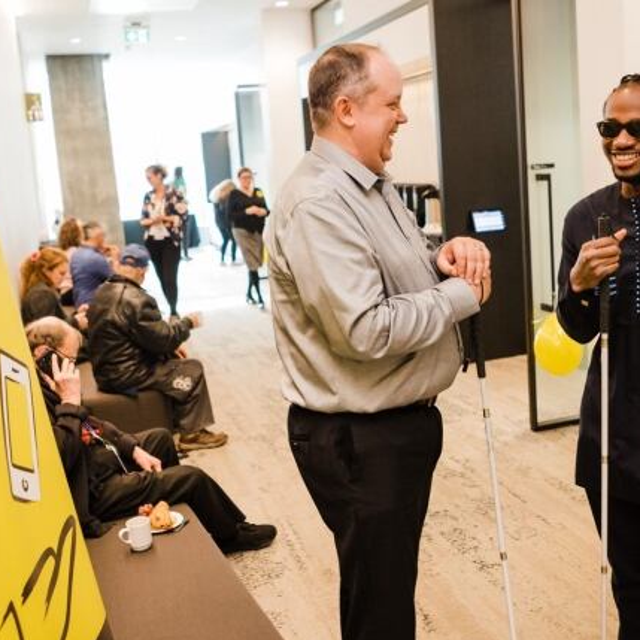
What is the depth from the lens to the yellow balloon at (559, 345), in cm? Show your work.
Opposite edges: (553, 313), (553, 376)
Actual span parallel to the image plane ~ 31.4 cm
Span in pixels = 376 - 313 = 63 px
Focal length ~ 860 px
Distance from the camera = focal length * actual span / span in pixels = 860 * 31.4 / 63 = 428.6 cm
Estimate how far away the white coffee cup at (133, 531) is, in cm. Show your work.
Opposite edges: (138, 515), (138, 552)
Actual span parallel to the image plane ~ 12.1 cm
Span in pixels = 552 - 515 = 37 px
Distance from the camera = focal length * actual span / span in pixels = 860 * 12.1 / 37 = 281.2 cm
